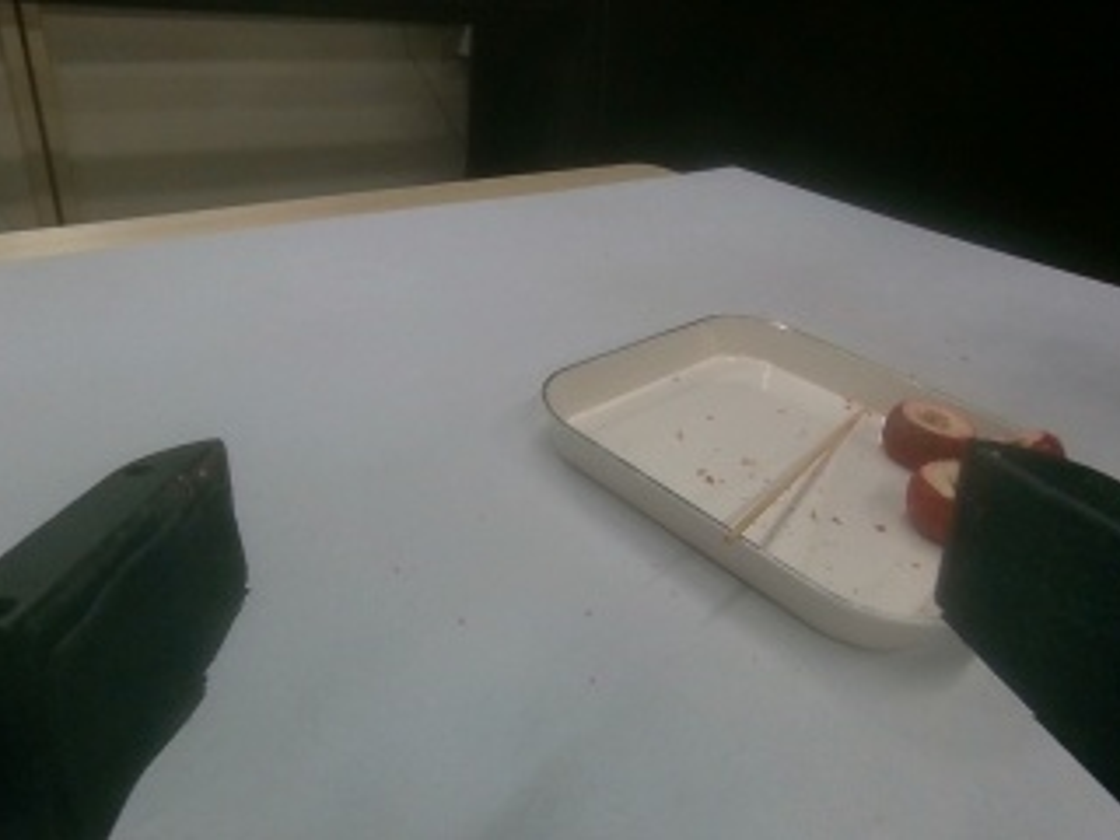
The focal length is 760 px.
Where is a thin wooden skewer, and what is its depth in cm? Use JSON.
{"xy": [817, 456], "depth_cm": 27.8}
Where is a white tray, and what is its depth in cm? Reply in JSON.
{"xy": [694, 411], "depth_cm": 29.9}
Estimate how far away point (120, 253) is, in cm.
36.7
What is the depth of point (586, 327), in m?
0.363
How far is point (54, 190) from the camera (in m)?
1.306
